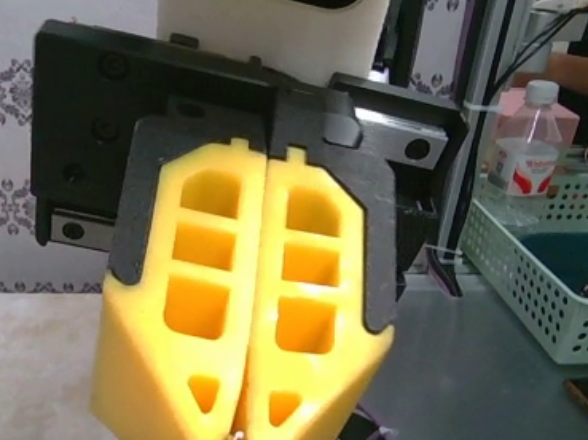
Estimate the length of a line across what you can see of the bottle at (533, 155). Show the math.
Physical size ~ 6.9 cm
Opposite edges: (494, 145), (556, 161)
Apparent size = sqrt((556 - 494)**2 + (161 - 145)**2) = 64 px
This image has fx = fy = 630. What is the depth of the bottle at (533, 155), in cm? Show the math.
Distance from the camera = focal length * physical size / apparent size = 630 * 6.9 / 64 = 67.9 cm
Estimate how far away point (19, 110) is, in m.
0.672
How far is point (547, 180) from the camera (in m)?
0.720
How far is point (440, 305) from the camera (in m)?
0.717
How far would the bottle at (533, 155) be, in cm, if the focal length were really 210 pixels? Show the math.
Distance from the camera = focal length * physical size / apparent size = 210 * 6.9 / 64 = 22.6 cm
